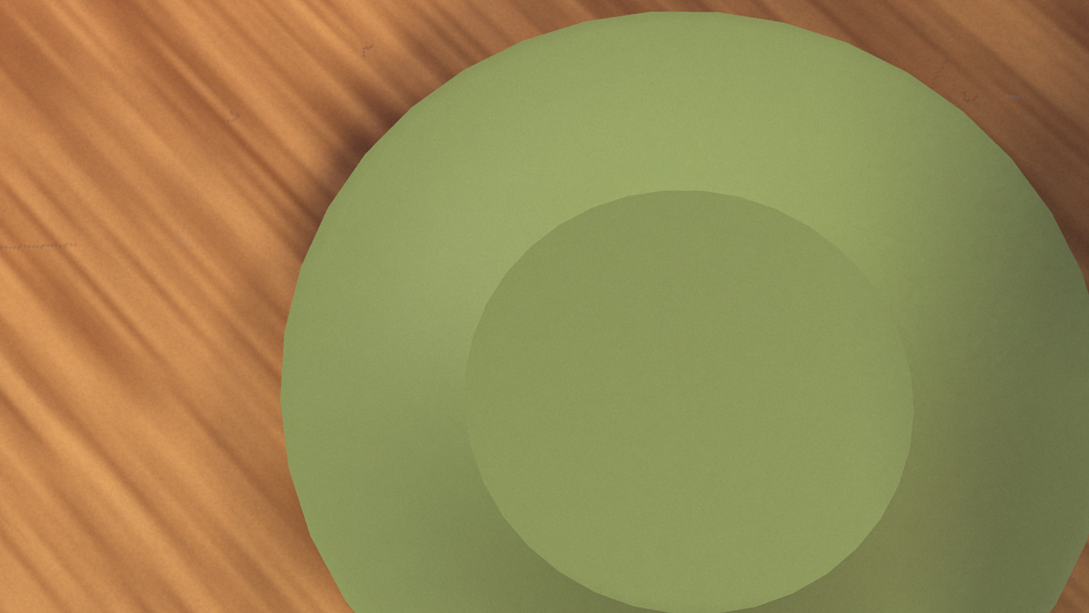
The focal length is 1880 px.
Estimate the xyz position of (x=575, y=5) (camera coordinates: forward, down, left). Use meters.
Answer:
(0.418, -0.067, -0.007)

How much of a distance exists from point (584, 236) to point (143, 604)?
4.58 inches

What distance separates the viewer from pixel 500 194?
1.280 feet

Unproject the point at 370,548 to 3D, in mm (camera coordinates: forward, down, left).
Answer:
(355, 46, 33)

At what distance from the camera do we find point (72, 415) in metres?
0.38

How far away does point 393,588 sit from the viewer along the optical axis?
0.35 meters

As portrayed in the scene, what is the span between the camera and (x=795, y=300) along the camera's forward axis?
0.39 metres

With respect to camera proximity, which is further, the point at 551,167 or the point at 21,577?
the point at 551,167

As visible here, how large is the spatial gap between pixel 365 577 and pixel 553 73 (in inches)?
4.49

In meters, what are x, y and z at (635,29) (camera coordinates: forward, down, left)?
(0.396, -0.058, -0.019)

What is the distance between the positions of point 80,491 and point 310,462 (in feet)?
0.17

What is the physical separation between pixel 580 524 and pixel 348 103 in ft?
0.35

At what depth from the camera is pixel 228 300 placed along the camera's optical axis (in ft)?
1.28

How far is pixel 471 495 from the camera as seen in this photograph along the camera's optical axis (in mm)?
369

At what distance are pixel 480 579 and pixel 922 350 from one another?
0.10 meters

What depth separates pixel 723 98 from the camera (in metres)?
0.40

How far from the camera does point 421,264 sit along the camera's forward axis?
0.38m

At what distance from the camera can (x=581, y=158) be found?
39.4 cm

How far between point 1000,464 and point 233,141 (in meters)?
0.17

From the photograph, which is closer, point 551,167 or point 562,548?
point 562,548
